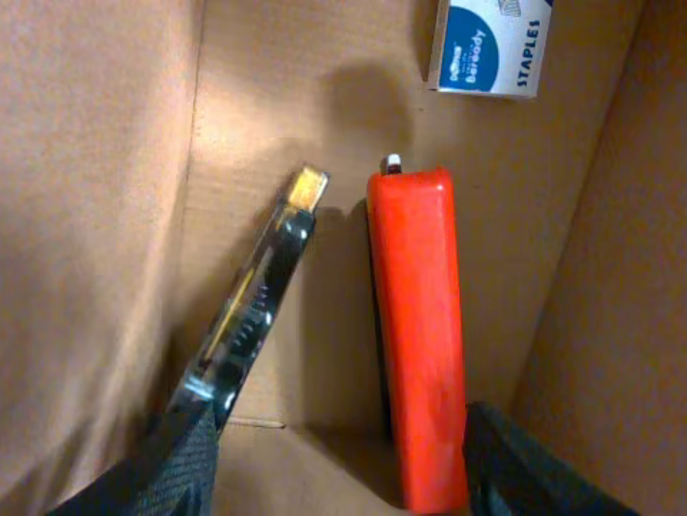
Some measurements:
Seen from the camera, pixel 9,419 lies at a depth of 6.2 centimeters.
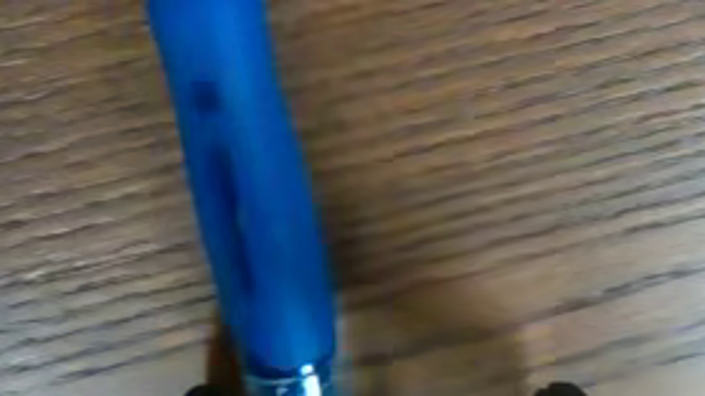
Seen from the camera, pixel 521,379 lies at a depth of 10.4 centimeters.
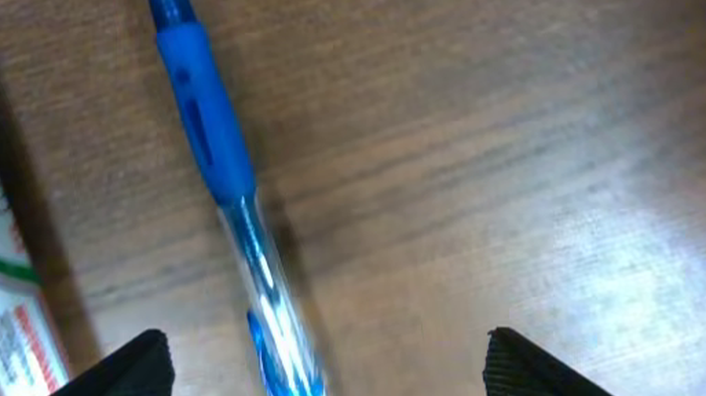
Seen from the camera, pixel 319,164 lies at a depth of 11.7 centimeters.
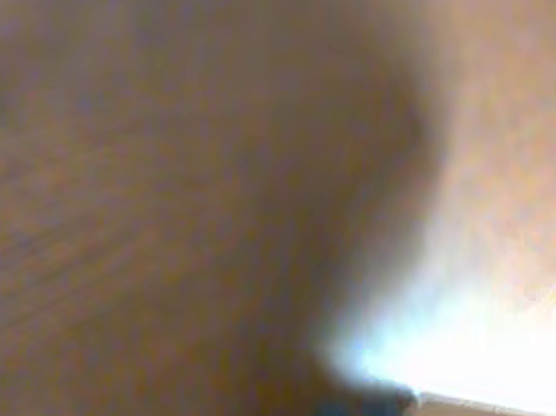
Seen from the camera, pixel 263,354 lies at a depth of 24.7 centimeters.
